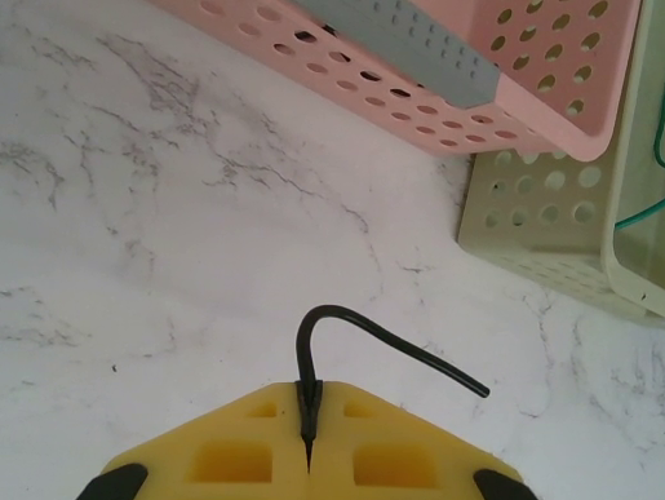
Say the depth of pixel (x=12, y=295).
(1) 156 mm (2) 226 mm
1

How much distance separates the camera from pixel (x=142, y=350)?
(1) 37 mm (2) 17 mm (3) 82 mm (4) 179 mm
4

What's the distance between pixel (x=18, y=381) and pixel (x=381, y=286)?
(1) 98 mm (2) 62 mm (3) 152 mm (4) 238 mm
3

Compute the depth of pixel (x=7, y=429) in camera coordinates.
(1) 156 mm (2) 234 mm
1

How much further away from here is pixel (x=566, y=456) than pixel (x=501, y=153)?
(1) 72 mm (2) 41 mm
1

